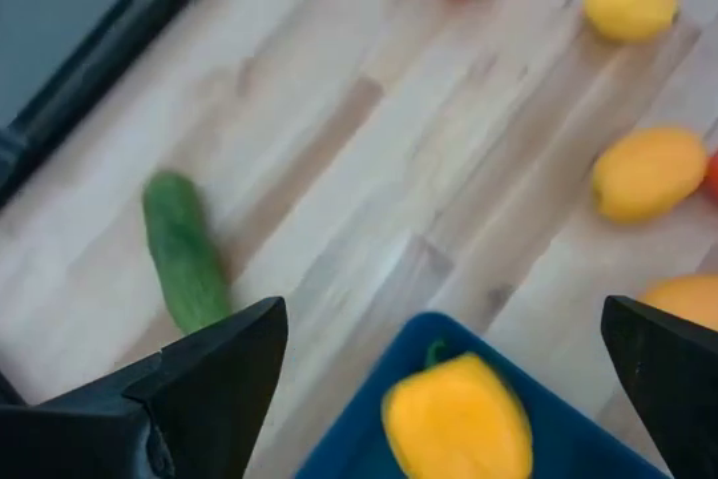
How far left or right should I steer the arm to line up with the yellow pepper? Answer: right by 0.016 metres
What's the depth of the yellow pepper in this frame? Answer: around 0.223 metres
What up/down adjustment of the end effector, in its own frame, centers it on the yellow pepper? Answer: down by 0.106 metres
